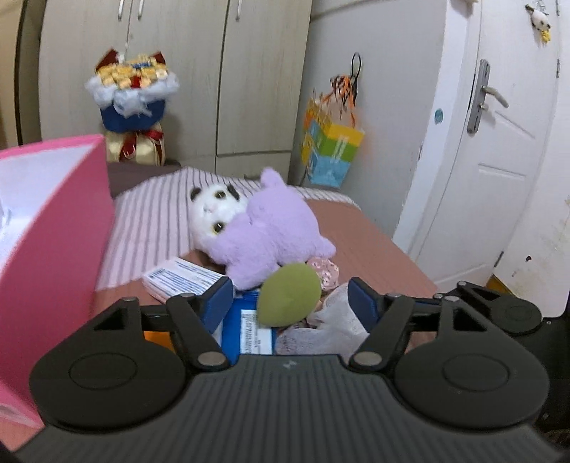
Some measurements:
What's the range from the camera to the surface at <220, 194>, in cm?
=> 23.3 centimetres.
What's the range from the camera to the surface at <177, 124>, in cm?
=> 85.8 centimetres.
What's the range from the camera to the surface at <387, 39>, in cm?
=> 58.0 centimetres.
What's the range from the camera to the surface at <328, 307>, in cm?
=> 17.6 centimetres.
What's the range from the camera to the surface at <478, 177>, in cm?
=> 67.7 centimetres.
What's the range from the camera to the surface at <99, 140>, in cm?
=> 23.5 centimetres.
